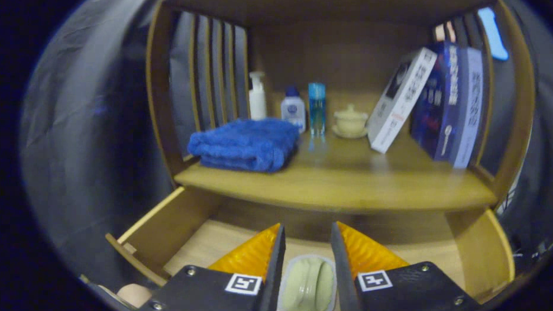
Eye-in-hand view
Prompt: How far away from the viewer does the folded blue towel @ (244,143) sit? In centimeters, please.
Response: Close to 29.2 cm.

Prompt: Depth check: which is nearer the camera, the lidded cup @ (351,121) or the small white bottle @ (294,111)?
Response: The lidded cup, by the look of it.

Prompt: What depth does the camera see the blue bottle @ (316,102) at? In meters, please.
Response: 0.415 m or so.

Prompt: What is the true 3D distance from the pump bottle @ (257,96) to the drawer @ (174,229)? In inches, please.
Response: It's about 15.4 in.

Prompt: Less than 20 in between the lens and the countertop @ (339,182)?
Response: Yes.

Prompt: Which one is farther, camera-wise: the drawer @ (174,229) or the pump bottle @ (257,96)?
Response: The pump bottle, by depth.

